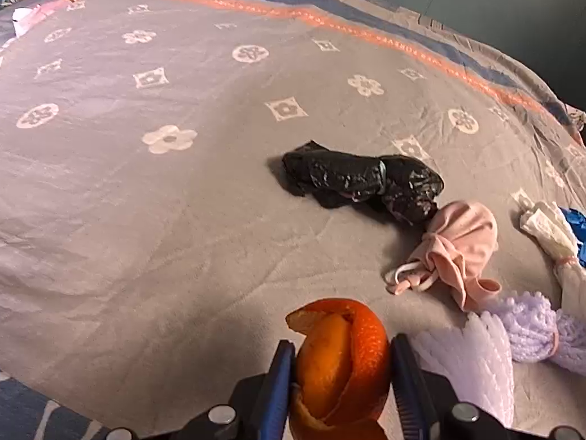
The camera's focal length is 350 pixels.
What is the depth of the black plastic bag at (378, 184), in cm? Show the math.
Actual size ≈ 11.9 cm
Edge pixels: (283, 165), (436, 196)
Apparent size = √((436 - 283)² + (196 - 165)²) = 156 px
Distance from the camera = focal length · actual size / apparent size = 350 · 11.9 / 156 = 26.7 cm
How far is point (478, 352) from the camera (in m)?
0.170
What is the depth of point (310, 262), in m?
0.225
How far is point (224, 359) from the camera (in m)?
0.168
